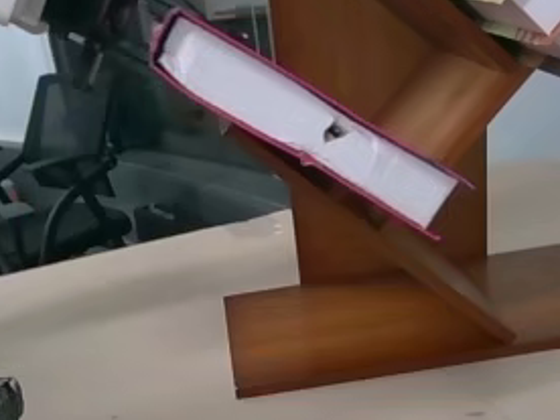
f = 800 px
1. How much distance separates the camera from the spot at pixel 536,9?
I'd say 40.3 cm.
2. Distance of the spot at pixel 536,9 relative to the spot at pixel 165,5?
Close to 18.9 cm.
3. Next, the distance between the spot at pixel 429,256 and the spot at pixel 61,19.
About 27.2 cm.
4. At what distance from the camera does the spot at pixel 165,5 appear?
Its depth is about 44.2 cm.
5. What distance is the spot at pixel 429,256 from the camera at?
Close to 53.6 cm.
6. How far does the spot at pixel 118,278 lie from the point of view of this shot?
About 76.6 cm.
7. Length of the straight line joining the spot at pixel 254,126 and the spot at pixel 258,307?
Around 25.1 cm, point to point.
